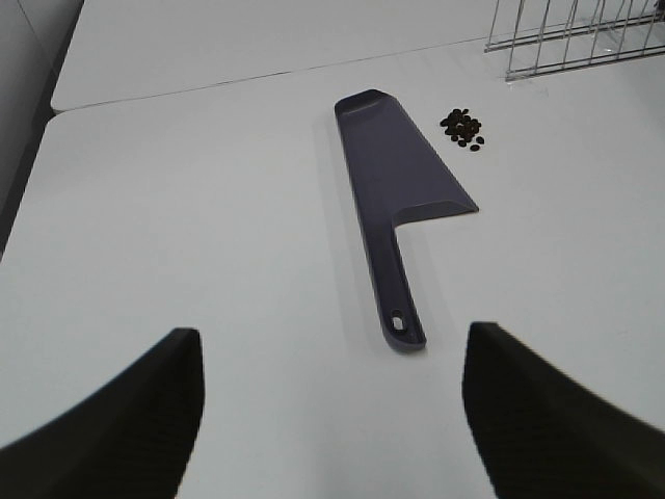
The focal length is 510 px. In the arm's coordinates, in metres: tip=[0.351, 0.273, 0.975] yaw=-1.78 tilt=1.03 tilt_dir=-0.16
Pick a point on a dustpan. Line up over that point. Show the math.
Dustpan: pixel (400, 192)
Going straight down, the gripper lands: below the image
Gap right in the image ≈ 0.057 m
Gap up in the image ≈ 0.293 m
Image right, in the arm's axes = (cos(yaw), sin(yaw)) = (cos(-1.78), sin(-1.78)) = (-0.208, -0.978)
Image up, in the arm's axes = (-sin(yaw), cos(yaw)) = (0.978, -0.208)
Move = gap right * image right + gap up * image up = 0.057 * (-0.208, -0.978) + 0.293 * (0.978, -0.208) = (0.275, -0.117) m
New position = tip + move = (0.351, 0.273) + (0.275, -0.117) = (0.626, 0.156) m
Length of the move = sqrt(0.275^2 + (-0.117)^2) = 0.299 m
Lined up already (within 0.02 m)? 0.299 >= 0.02, so no
